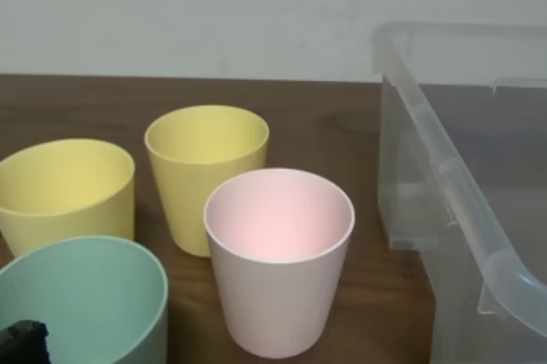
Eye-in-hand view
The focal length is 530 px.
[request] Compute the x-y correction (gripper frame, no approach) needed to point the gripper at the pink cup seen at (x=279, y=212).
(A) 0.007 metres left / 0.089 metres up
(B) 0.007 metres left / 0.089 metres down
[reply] (B)
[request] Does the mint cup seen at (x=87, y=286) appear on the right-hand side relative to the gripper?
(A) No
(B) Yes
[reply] (A)
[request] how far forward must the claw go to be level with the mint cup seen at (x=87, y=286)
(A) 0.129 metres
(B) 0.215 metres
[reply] (A)
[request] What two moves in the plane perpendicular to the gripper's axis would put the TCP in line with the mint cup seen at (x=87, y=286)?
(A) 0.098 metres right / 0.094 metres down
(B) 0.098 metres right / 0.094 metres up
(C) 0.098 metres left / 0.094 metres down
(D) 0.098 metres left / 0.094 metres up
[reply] (C)
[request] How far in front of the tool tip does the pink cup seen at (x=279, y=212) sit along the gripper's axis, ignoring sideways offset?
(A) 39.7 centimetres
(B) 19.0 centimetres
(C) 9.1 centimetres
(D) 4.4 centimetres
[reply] (B)
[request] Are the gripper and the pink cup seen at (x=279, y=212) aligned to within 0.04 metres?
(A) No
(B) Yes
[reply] (A)
